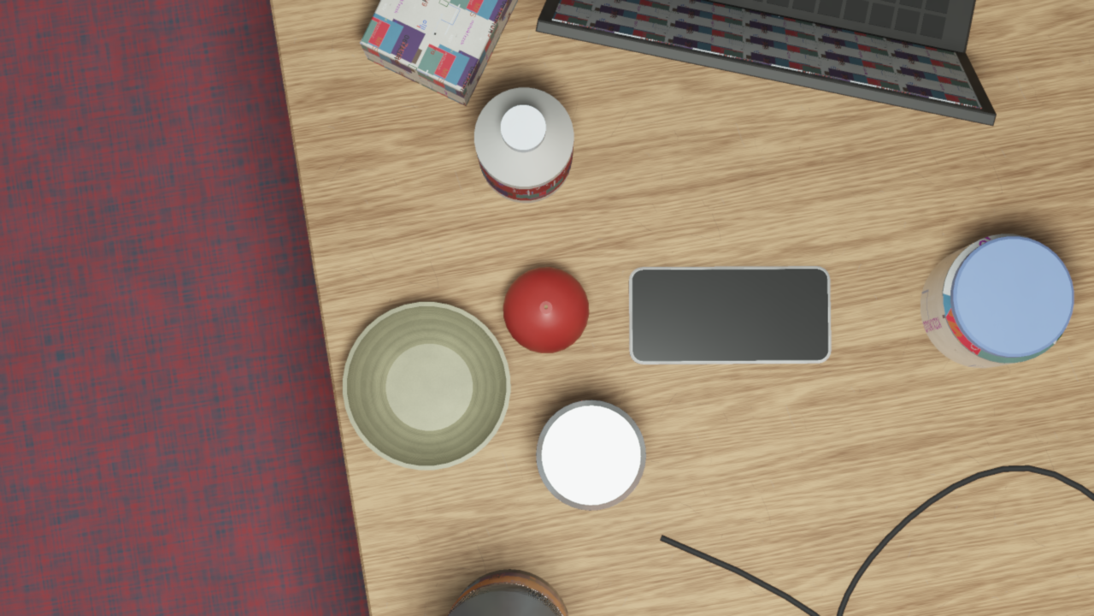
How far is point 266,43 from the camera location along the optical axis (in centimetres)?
215.3

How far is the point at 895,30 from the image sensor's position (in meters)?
1.500

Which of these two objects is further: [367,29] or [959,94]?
[367,29]

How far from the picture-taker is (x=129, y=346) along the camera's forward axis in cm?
213.2

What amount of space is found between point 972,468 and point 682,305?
9.46 inches

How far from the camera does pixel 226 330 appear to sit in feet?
6.997

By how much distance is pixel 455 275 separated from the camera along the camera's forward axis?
150.1cm

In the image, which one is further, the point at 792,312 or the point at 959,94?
the point at 792,312

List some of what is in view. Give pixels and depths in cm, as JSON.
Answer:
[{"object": "can", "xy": [591, 455], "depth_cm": 138.2}, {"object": "bowl", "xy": [426, 386], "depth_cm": 149.1}]

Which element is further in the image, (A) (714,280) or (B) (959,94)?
(A) (714,280)

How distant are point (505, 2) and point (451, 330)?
237 mm

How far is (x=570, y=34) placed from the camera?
1.331 meters

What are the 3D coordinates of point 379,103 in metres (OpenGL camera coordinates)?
(-0.122, 0.149, -1.509)

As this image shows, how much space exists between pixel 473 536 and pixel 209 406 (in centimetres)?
70.7

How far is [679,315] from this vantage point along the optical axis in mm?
1490

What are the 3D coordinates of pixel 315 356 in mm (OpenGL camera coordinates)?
(-239, -50, -2131)

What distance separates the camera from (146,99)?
2.149 metres

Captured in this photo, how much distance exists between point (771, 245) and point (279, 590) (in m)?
0.825
